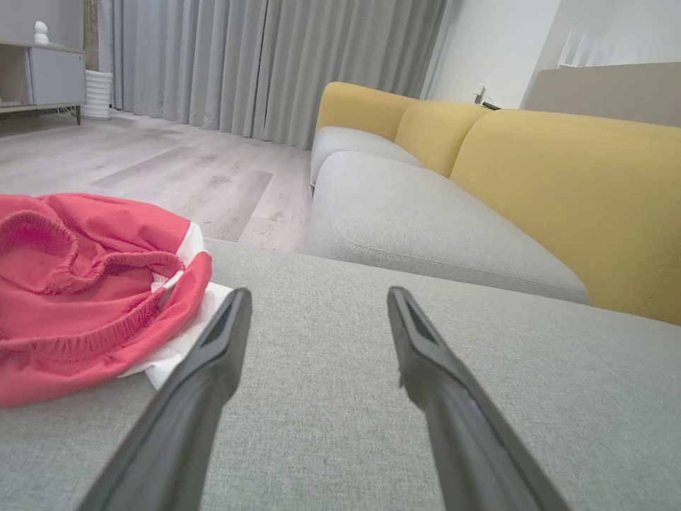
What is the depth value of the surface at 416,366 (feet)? 0.3
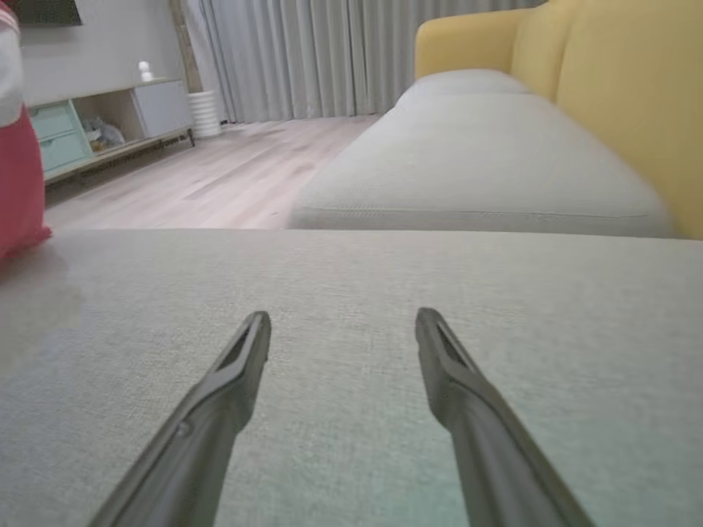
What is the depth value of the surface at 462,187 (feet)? 1.8
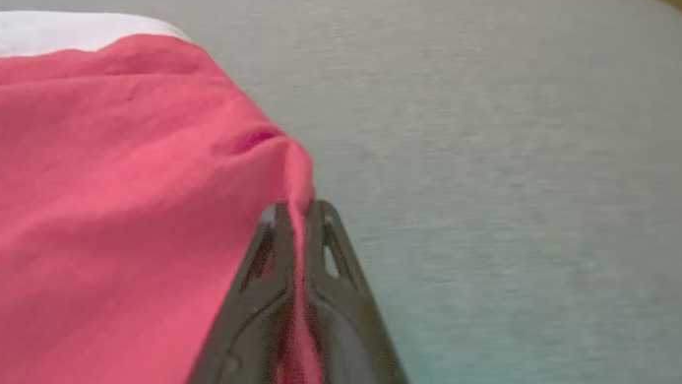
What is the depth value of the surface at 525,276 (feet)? 0.5
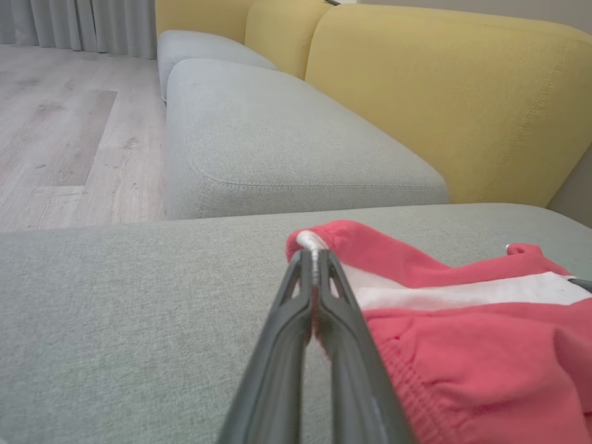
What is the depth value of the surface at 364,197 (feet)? 1.8
